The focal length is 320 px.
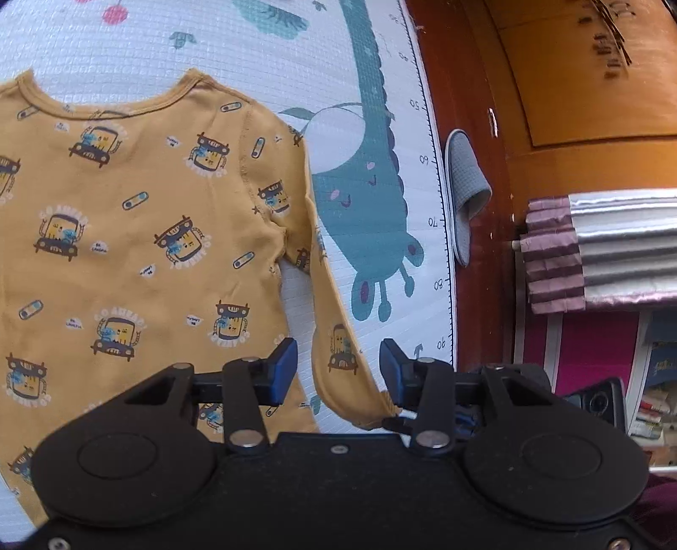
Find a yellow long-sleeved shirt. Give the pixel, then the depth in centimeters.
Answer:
(140, 237), 18.3 centimeters

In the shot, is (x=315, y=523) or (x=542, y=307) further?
(x=542, y=307)

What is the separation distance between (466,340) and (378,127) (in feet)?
1.49

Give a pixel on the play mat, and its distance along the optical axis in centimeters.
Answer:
[271,55], 26.1 centimeters

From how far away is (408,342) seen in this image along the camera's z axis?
424mm

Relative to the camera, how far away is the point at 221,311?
0.23 m

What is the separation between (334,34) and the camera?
328 millimetres

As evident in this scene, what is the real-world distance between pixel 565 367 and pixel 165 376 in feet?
3.88

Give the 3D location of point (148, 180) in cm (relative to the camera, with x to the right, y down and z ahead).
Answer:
(-13.6, -6.6, 18.6)

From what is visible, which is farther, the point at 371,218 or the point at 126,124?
the point at 371,218

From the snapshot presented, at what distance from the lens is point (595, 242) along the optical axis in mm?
575

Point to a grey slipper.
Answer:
(463, 199)

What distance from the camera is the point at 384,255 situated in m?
0.39

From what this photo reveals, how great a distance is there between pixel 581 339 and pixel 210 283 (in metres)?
1.10

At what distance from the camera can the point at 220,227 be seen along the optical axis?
23.0cm

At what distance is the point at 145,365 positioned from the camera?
0.18 m

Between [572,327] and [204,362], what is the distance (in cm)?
108.4

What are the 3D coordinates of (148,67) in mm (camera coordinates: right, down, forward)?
(-152, -164, 175)

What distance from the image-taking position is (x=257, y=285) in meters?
0.25

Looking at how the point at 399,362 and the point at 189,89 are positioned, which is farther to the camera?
the point at 189,89
